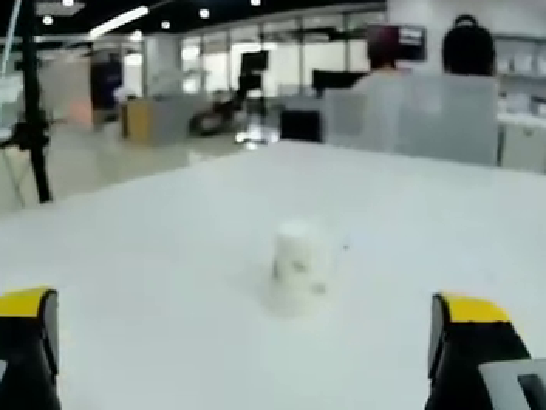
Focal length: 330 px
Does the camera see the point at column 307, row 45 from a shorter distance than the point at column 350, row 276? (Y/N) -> N
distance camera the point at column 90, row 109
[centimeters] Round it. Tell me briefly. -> Looks like 517 centimetres.
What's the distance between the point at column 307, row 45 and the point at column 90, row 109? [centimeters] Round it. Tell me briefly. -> 414 centimetres
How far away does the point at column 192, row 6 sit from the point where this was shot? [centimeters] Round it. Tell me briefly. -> Somewhere near 497 centimetres.
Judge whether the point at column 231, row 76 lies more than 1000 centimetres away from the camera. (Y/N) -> N
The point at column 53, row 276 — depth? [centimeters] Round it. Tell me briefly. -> Roughly 32 centimetres from the viewpoint.
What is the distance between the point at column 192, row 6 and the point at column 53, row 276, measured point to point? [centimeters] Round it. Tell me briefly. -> About 600 centimetres, straight-line.
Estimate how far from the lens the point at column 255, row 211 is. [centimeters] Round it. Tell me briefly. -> Roughly 54 centimetres from the viewpoint.
